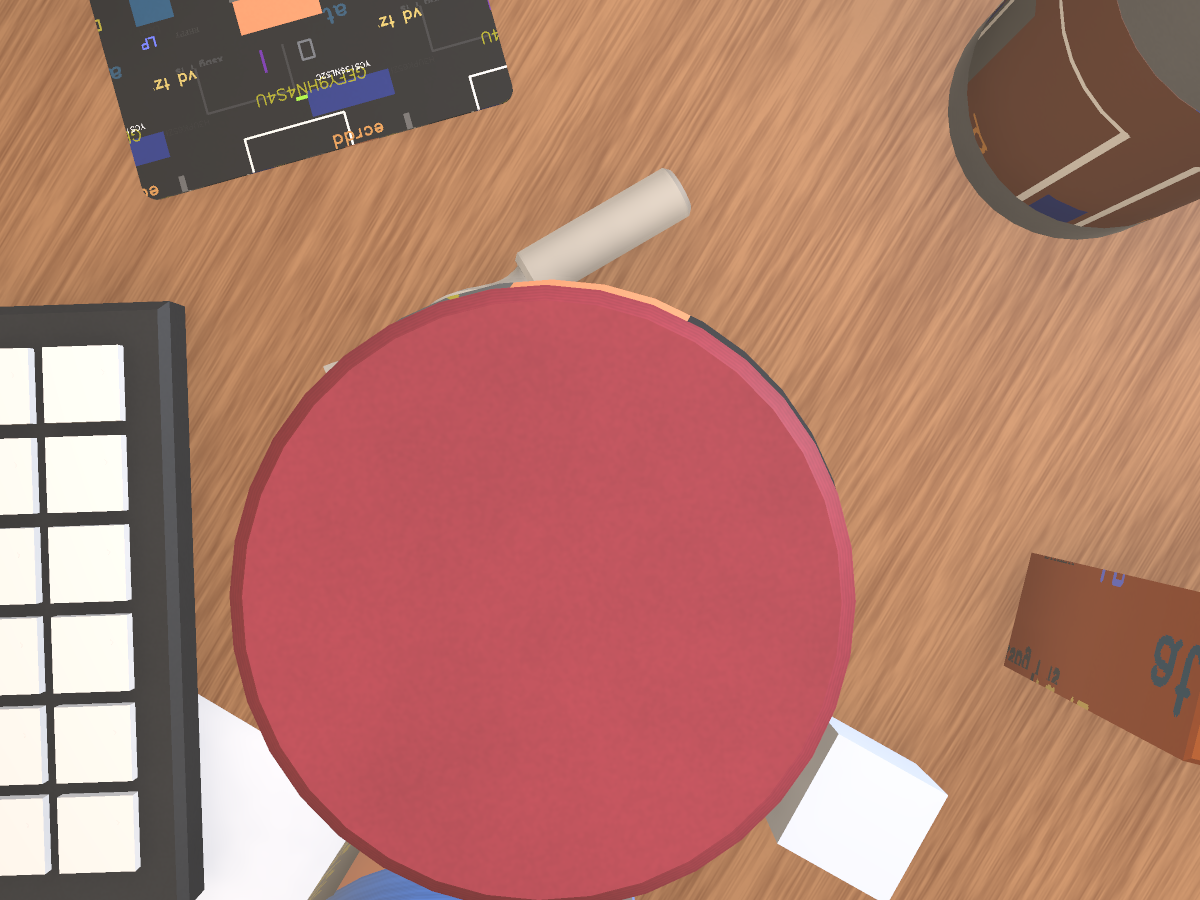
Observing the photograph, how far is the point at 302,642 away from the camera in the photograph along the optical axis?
0.139 metres

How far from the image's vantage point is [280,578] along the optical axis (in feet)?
0.456

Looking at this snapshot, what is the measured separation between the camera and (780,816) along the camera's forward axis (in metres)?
0.262

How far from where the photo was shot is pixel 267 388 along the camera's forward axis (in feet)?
0.917

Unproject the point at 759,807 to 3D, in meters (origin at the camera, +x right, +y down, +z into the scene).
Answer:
(0.018, 0.040, 0.139)

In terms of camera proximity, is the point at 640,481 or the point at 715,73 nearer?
the point at 640,481

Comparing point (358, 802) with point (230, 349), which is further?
point (230, 349)

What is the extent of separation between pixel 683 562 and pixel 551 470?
0.018m

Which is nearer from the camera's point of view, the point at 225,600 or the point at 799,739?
the point at 799,739

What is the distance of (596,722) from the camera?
13.9 centimetres

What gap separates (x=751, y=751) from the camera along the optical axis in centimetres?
13.9

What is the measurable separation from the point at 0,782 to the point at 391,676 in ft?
0.548

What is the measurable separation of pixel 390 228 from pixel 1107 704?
17.7 centimetres

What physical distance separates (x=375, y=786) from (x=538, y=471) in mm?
40

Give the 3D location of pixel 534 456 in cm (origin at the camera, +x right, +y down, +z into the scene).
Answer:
(-0.7, 0.1, 13.9)

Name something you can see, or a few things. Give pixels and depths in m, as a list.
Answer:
- block (857, 811): 0.254 m

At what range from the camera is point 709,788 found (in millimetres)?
139

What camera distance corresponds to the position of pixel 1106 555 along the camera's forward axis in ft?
0.917
